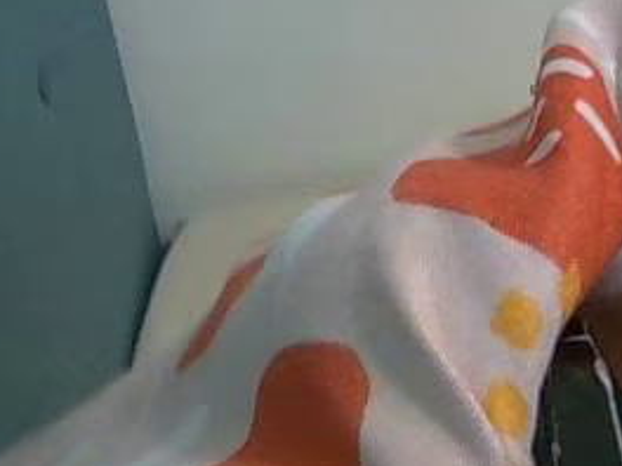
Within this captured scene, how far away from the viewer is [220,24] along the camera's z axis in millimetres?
845

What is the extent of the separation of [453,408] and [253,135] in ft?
2.772

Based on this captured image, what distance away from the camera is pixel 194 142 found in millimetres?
913

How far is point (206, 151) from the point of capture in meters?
0.921

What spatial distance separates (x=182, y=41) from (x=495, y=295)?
2.628 feet

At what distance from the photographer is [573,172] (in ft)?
0.293

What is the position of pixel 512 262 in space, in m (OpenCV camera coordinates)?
(0.017, 0.003, 0.082)

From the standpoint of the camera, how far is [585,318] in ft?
0.320

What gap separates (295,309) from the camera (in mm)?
91

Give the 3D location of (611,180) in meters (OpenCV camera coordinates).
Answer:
(0.029, -0.005, 0.091)

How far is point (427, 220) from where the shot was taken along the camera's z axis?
86 mm

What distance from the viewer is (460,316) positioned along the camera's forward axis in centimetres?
7.9

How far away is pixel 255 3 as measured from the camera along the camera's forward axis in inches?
32.86

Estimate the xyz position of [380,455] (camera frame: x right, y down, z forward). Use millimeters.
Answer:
(5, 17, 75)

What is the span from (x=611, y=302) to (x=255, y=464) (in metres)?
0.039
